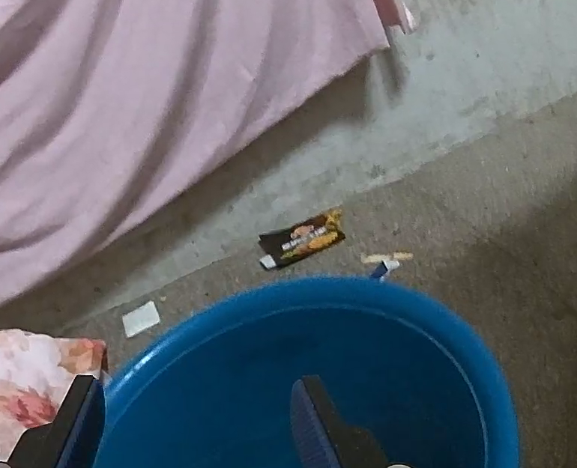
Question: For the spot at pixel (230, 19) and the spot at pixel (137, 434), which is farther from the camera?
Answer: spot at pixel (230, 19)

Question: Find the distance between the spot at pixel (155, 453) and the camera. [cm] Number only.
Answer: 29.5

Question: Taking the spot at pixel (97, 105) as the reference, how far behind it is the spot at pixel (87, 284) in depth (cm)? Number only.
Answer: 23.1

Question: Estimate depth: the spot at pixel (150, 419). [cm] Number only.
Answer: 29.6

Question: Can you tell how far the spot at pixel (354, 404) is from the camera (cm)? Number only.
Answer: 32.3

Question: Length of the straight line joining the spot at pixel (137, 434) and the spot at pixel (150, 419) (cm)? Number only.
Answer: 1.5

